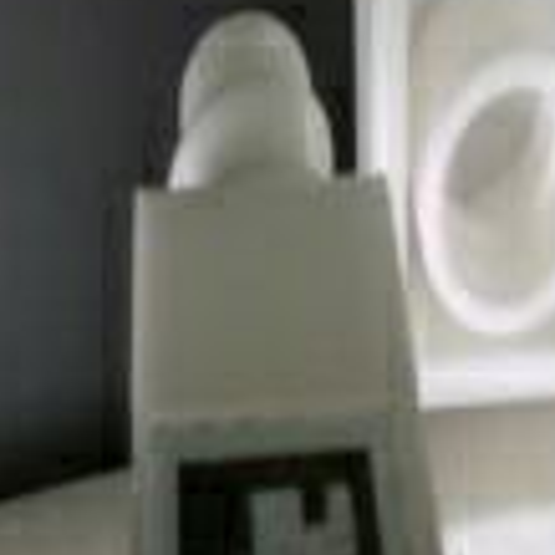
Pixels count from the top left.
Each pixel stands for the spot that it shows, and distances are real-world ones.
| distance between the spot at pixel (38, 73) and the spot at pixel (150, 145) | 26 mm |
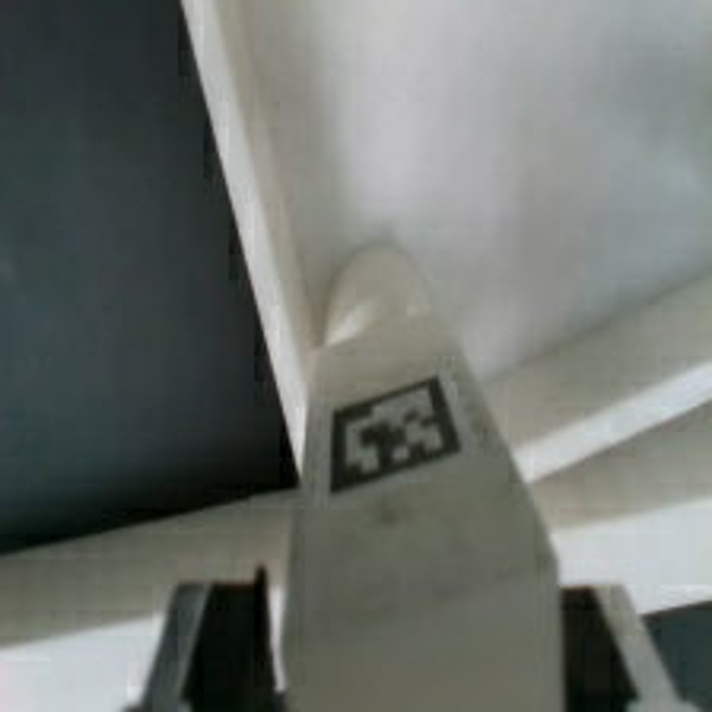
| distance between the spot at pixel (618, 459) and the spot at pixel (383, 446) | 99 mm |
